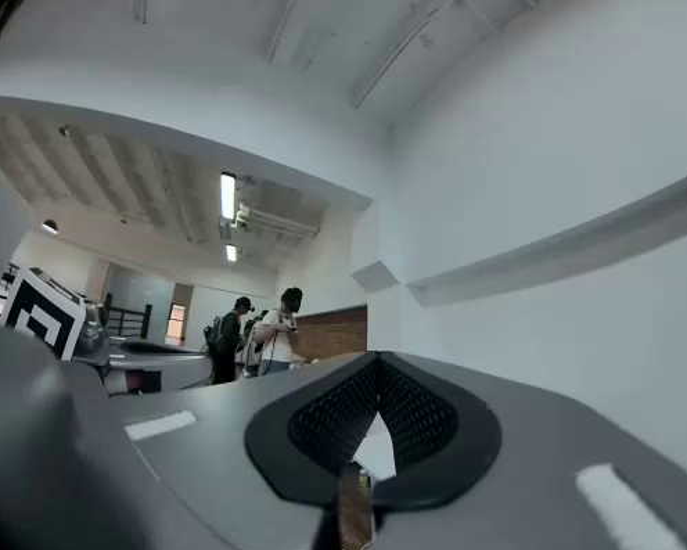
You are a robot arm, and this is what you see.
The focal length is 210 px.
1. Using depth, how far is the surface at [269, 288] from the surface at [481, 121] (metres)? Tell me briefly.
Somewhere around 5.986 m.
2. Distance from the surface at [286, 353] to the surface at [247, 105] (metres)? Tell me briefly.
About 1.887 m, straight-line.
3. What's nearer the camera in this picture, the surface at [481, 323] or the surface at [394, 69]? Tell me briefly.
The surface at [481, 323] is closer.
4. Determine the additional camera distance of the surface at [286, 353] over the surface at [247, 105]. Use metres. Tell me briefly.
Looks like 0.644 m.
